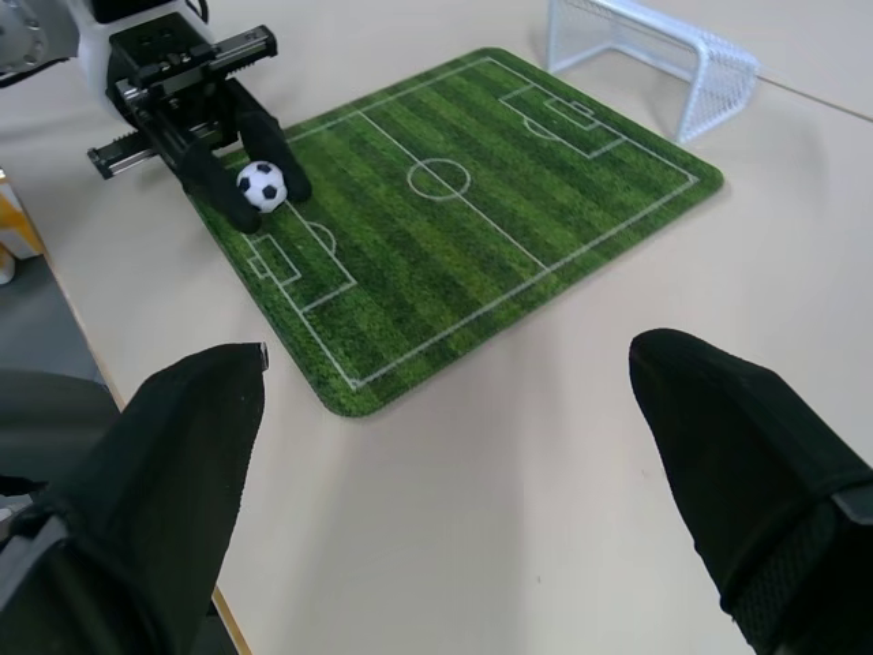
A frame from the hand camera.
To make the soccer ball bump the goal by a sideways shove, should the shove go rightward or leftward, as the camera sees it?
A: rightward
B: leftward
A
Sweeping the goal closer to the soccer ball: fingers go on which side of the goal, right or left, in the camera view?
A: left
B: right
B
